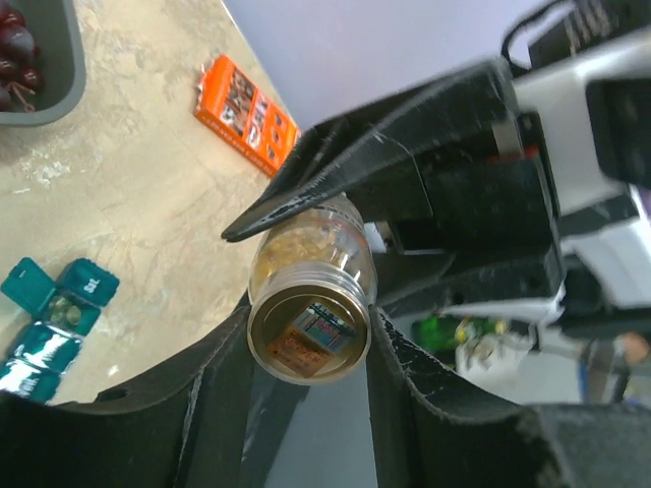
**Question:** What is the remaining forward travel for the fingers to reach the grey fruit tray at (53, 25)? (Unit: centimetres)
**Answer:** 26.0 cm

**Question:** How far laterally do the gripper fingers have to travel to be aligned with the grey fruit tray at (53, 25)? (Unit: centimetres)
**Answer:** 21.1 cm to the left

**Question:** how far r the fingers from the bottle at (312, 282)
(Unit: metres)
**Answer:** 0.032 m

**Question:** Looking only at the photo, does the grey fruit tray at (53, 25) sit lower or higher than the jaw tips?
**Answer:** higher

